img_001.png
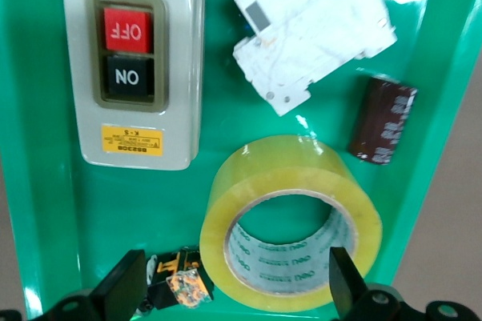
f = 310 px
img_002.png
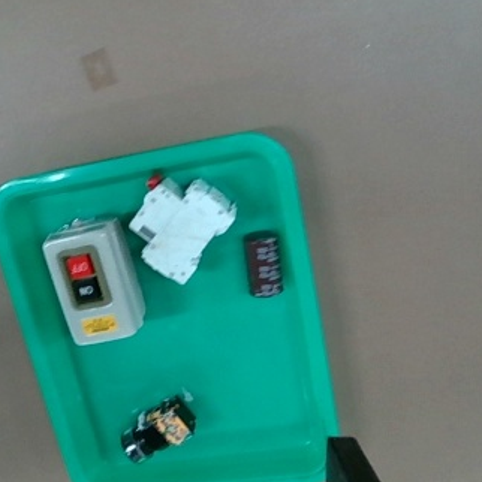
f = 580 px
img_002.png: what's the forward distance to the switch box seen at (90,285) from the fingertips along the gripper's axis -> approx. 31.3cm
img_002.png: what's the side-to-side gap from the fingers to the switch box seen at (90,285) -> left by 7.6cm
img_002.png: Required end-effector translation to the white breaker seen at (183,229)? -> right by 0.0cm, up by 3.6cm, forward by 31.1cm
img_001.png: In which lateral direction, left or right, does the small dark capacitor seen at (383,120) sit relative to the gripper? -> right
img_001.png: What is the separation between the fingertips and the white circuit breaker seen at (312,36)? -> approx. 11.9cm
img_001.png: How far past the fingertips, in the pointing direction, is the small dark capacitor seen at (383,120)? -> approx. 2.6cm
